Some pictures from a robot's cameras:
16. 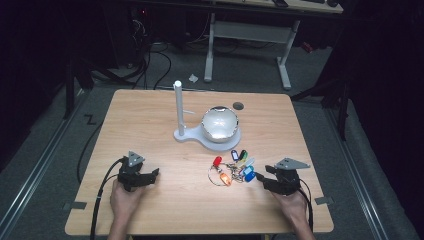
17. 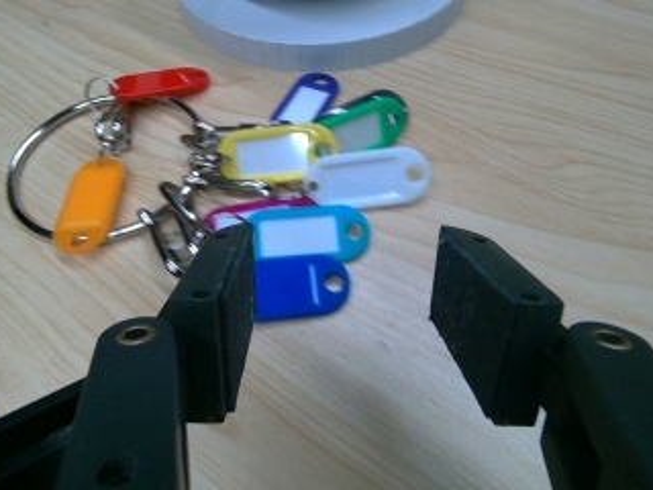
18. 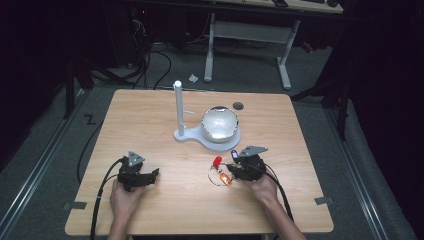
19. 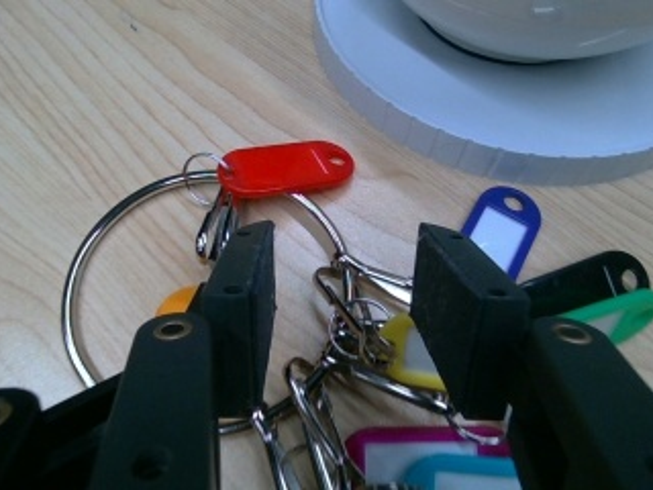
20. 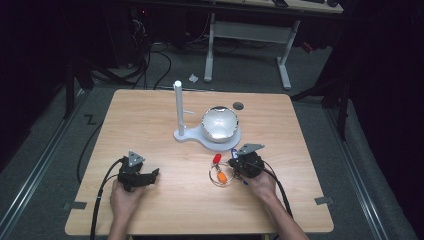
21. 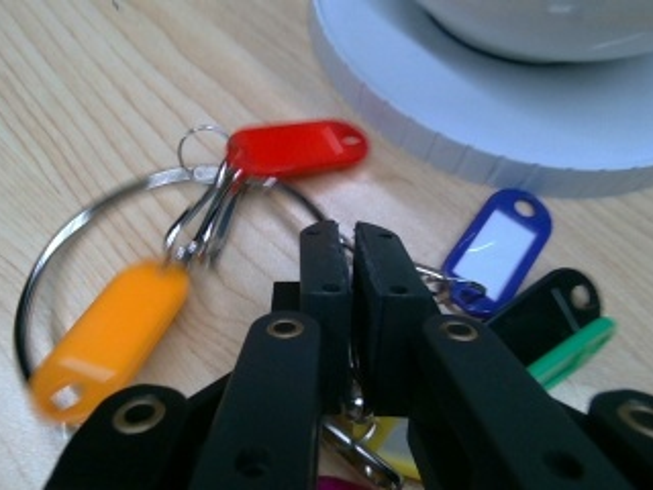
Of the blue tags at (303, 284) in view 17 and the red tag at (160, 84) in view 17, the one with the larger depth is the red tag.
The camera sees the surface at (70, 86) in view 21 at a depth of 6.2 inches.
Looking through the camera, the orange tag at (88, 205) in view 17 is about 6.6 inches away.
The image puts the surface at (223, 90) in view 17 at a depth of 8.5 inches.
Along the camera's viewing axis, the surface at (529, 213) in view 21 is 5.6 inches out.
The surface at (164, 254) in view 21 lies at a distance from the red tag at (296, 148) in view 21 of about 2.1 inches.
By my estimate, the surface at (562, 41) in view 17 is 9.0 inches from the camera.
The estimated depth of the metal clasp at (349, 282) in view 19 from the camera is 5.3 inches.
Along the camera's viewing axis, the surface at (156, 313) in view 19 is 5.0 inches out.
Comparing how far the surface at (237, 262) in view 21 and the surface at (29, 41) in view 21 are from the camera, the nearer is the surface at (237, 262) in view 21.
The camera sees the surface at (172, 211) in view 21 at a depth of 5.4 inches.
